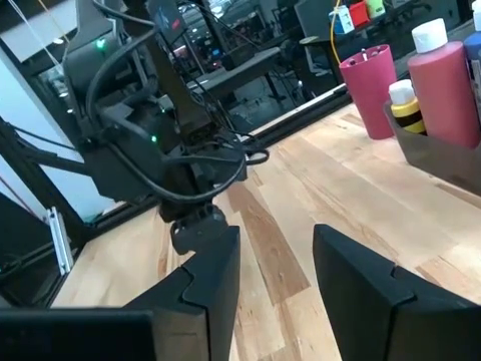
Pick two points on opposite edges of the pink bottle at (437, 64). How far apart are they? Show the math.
True size ≈ 12.3 cm
Edges: (429, 22), (453, 143)
Apparent size = √((453 − 429)² + (143 − 22)²) = 123 px
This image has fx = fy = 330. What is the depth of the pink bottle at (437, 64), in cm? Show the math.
Depth = focal length × true size ÷ apparent size = 330 × 12.3 ÷ 123 = 33.0 cm
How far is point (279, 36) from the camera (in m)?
3.69
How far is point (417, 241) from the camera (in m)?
0.32
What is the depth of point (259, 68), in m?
1.21
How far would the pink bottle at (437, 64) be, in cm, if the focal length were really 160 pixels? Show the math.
Depth = focal length × true size ÷ apparent size = 160 × 12.3 ÷ 123 = 16.0 cm
